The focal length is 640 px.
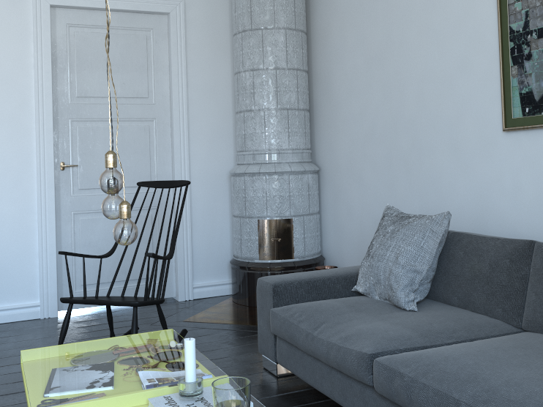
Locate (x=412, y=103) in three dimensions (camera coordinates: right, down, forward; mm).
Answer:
(894, -633, 4030)

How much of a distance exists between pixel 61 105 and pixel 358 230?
246cm

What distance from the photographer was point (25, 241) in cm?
486

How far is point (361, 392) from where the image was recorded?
2.57 m

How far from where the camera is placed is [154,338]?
30.7 feet

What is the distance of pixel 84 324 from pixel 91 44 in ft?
6.99

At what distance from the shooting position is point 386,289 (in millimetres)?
3146

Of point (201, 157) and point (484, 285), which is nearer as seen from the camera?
point (484, 285)

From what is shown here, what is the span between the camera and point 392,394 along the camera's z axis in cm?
230

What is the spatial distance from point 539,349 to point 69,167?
3750mm

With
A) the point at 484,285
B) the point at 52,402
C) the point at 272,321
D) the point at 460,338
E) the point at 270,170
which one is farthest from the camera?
the point at 52,402

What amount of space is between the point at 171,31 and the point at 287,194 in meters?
1.66

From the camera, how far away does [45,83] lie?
4.82m

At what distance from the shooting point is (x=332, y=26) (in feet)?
16.1

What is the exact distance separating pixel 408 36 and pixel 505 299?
1905 mm

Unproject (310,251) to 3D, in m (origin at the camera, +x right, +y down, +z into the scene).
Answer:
(0.31, 0.37, 5.06)

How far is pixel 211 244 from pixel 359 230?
1.36m

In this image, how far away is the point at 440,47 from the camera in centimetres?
373

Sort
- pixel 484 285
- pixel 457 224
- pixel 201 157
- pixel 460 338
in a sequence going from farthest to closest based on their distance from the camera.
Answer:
pixel 201 157 → pixel 457 224 → pixel 484 285 → pixel 460 338

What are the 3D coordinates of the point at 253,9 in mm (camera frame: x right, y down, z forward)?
(-141, -1511, 4912)

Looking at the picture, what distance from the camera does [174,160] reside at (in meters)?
5.25

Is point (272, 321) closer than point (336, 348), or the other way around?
point (336, 348)

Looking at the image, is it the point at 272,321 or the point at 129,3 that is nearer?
the point at 272,321
